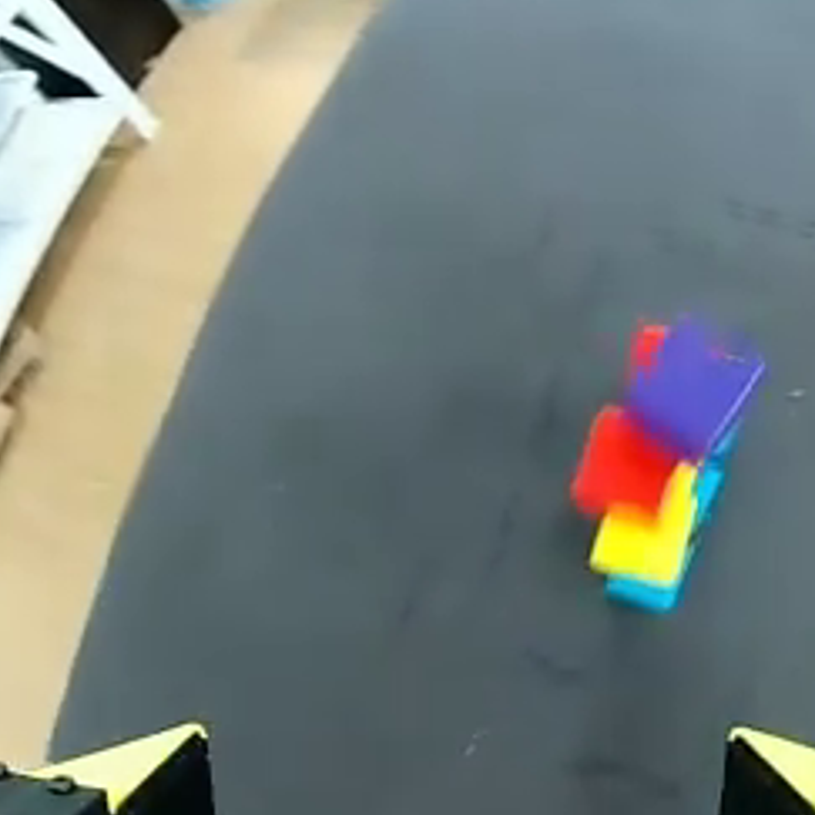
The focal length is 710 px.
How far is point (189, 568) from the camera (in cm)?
37.1
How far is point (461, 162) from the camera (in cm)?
39.5
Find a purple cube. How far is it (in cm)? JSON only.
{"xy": [692, 390], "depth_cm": 21.4}
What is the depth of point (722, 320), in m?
0.343
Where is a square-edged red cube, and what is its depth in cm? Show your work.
Location: (625, 467)
Endpoints: (606, 514), (639, 430)
Span in pixels = √((639 − 606)² + (514 − 430)²) = 90 px
Actual span ≈ 2.9 cm
Distance = focal length × actual span / span in pixels = 710 × 2.9 / 90 = 22.9 cm
